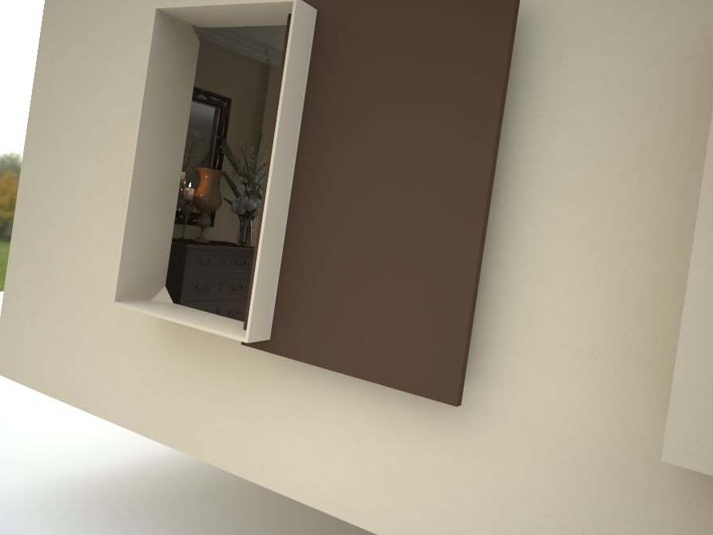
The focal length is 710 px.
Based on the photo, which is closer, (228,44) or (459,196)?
(459,196)

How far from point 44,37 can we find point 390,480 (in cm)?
313

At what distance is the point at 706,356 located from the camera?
6.30ft

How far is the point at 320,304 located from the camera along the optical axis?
278 centimetres

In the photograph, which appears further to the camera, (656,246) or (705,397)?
(656,246)

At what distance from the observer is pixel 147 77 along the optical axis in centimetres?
315

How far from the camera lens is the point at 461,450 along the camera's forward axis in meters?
2.60

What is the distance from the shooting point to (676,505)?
87.1 inches

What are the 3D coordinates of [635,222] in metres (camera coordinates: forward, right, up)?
(2.28, 0.91, 0.15)

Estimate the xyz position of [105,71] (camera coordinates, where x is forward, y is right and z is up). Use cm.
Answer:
(371, -133, 104)

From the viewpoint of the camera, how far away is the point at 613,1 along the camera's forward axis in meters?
2.32

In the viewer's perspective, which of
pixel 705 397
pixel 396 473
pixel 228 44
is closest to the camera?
pixel 705 397

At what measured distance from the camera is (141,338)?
350cm

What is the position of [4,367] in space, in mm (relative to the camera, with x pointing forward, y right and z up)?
(4112, -2013, -568)

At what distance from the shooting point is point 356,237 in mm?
2699

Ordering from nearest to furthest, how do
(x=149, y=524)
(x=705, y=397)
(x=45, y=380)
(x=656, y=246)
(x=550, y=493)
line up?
(x=705, y=397), (x=656, y=246), (x=550, y=493), (x=45, y=380), (x=149, y=524)

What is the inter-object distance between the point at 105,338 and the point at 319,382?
1.33 metres

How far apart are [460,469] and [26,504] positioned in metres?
2.85

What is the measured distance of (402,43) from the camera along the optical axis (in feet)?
8.54

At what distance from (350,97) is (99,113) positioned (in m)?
1.68

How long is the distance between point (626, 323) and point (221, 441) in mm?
1830

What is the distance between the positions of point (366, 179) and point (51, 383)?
227 centimetres
